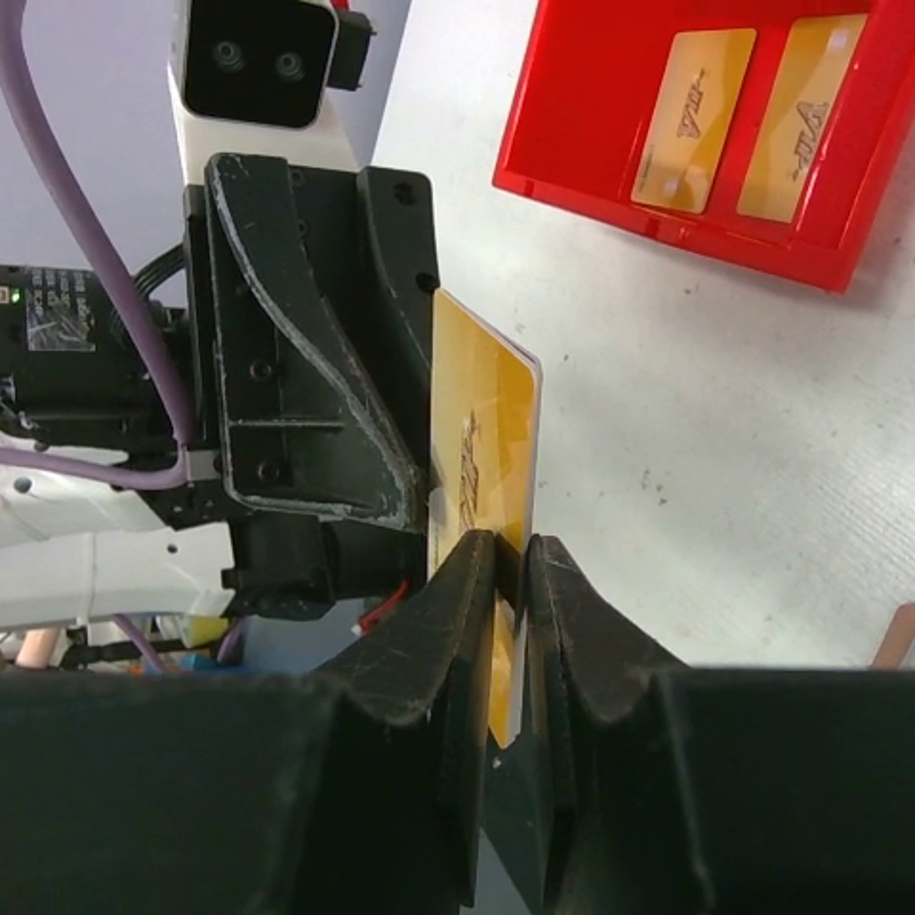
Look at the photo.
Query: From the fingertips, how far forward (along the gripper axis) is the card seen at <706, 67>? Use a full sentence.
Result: The axial distance from the jaws to the card seen at <706, 67> is 298 millimeters.
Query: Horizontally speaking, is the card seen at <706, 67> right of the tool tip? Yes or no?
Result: Yes
